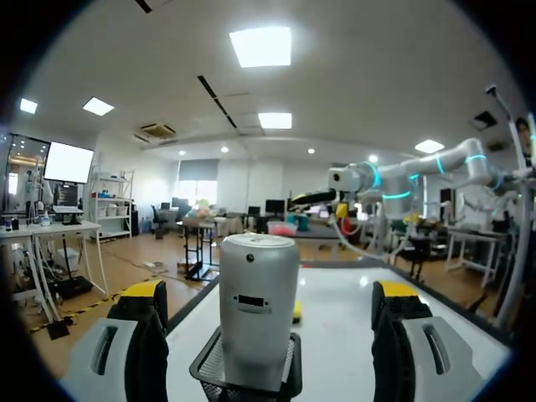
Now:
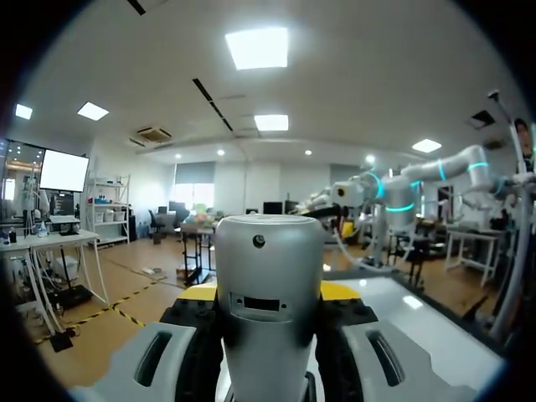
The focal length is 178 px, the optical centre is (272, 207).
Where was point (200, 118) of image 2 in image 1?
[204, 115]
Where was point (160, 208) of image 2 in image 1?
[163, 204]
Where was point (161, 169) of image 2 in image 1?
[165, 165]
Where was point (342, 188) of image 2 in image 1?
[337, 174]
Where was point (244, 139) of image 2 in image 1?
[247, 137]
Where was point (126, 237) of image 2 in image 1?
[129, 232]
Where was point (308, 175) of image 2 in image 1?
[311, 174]
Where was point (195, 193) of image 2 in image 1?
[198, 189]
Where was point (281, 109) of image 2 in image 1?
[285, 107]
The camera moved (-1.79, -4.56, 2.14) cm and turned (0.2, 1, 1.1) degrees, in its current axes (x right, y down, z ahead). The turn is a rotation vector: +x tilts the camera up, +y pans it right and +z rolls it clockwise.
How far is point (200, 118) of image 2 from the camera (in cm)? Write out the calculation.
Match in image 1: (204, 115)
Lens distortion: too large to triangulate
Depth by eye: about 281.9 cm
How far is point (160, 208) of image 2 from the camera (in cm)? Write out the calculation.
Match in image 1: (163, 204)
Lens distortion: too large to triangulate
Depth by eye: about 485.0 cm
